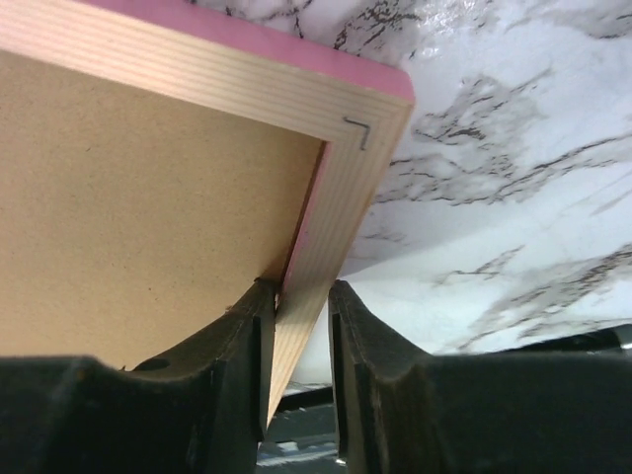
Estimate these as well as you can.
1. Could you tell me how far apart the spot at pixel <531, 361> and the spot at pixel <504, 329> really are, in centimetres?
around 15.8cm
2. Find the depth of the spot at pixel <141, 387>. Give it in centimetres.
around 4.2cm
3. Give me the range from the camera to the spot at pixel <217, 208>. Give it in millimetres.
around 128mm
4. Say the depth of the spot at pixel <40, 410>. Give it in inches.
around 1.2in
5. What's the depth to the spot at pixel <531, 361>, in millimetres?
around 34mm
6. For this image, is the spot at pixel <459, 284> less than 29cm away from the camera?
yes
